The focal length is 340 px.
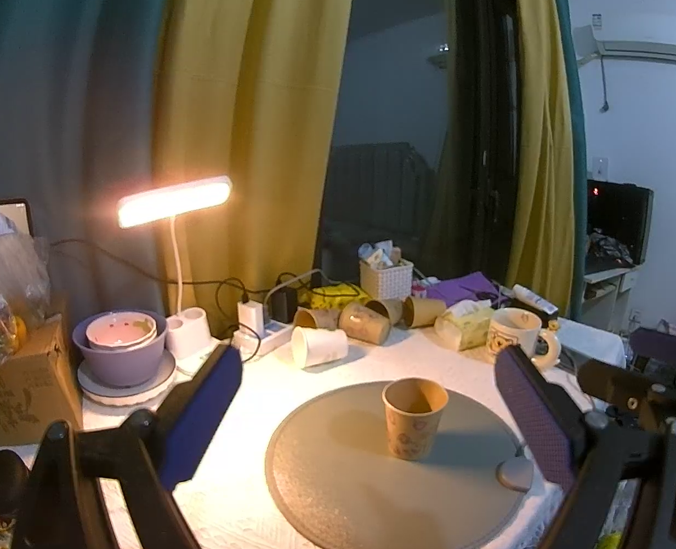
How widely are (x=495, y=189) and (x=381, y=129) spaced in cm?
54.0

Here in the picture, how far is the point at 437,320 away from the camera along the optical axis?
2.197ft

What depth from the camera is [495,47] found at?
42.44 inches

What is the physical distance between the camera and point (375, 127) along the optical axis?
1030mm

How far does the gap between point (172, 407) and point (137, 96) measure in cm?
48.7

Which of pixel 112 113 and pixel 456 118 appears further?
pixel 456 118

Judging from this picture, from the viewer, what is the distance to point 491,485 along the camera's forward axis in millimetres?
293

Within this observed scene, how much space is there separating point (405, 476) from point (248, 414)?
22.9cm

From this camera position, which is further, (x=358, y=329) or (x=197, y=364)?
(x=358, y=329)

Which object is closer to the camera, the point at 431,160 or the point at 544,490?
the point at 544,490

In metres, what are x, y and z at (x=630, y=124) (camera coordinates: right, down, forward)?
(1.867, -0.953, 1.379)

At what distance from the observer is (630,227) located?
1358 mm

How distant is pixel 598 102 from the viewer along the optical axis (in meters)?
1.52

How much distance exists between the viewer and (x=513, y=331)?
51.1cm

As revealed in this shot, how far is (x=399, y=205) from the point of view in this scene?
1204mm

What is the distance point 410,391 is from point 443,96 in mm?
1353

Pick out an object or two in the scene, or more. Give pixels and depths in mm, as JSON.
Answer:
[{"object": "brown paper cup", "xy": [413, 417], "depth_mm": 320}, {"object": "round grey mat", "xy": [346, 501], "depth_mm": 293}]

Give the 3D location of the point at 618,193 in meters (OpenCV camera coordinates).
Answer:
(1.619, -0.454, 1.406)
